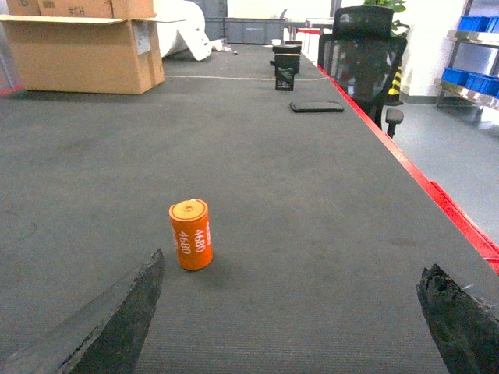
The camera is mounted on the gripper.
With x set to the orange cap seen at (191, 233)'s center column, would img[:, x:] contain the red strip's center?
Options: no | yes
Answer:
yes
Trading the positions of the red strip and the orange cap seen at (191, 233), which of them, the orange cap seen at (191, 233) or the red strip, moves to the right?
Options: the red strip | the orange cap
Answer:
the orange cap
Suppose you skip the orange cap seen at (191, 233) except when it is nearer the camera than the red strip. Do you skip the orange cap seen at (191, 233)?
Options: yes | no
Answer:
no
